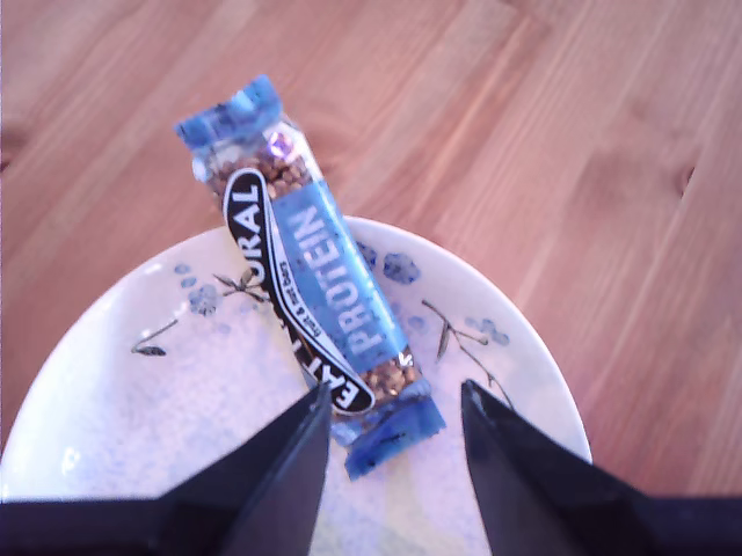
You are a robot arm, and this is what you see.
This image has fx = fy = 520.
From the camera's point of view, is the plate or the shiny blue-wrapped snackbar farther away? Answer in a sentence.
My answer is the plate.
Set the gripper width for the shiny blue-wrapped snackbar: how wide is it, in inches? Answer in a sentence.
I'd say 1.4 inches.
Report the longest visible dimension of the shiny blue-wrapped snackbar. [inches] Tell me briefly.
Roughly 5.4 inches at its longest.
